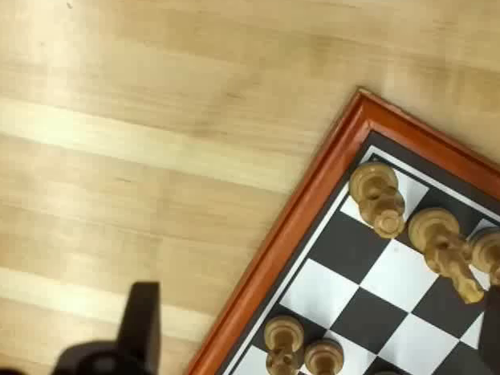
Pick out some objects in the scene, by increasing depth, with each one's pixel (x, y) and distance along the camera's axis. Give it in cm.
wooden chess piece: [372, 185]; 35.2 cm
wooden chess piece: [434, 233]; 36.5 cm

